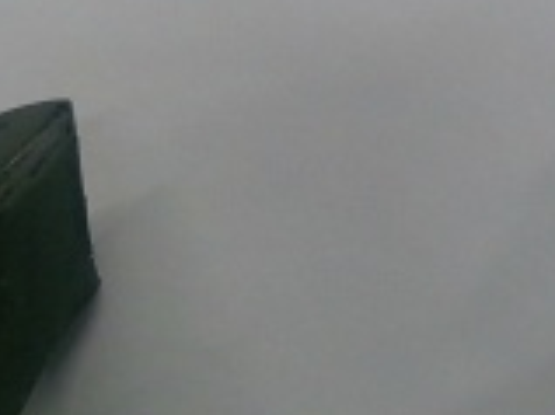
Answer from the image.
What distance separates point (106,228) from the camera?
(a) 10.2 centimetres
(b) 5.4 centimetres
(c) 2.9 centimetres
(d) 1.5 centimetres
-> a
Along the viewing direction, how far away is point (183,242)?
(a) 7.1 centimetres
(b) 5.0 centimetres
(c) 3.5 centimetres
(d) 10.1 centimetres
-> d
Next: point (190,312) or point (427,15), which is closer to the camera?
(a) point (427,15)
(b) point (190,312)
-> b
